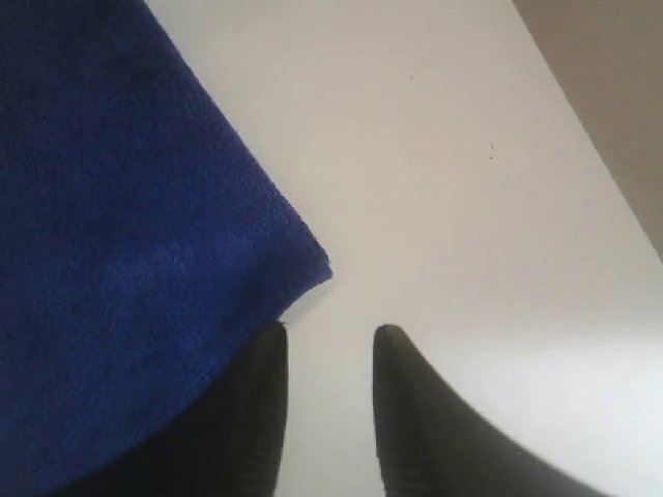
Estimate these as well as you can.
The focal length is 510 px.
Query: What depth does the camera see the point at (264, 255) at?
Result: 186mm
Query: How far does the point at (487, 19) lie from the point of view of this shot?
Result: 316mm
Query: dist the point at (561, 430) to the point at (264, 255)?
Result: 183mm
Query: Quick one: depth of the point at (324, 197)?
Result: 220mm
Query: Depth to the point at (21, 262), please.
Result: 147mm
